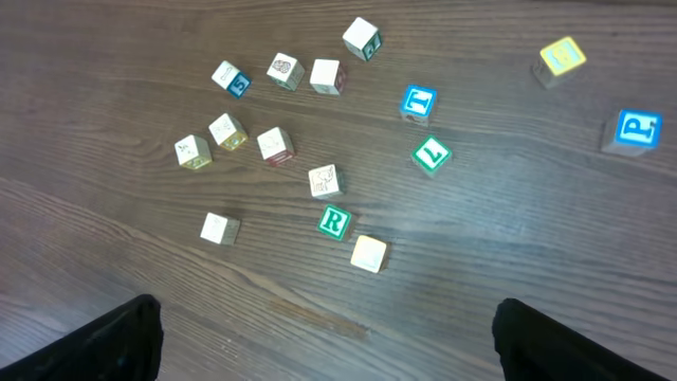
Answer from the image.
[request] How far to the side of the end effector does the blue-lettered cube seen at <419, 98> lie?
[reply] Right 8.4 centimetres.
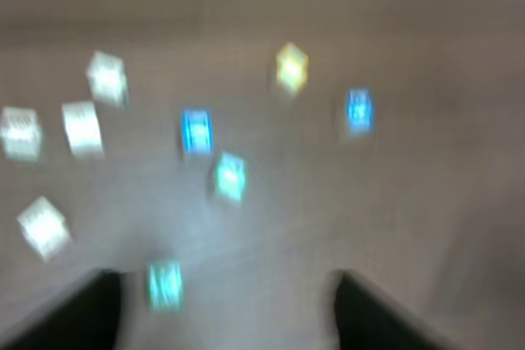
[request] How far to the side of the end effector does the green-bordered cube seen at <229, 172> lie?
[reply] Right 1.4 centimetres.
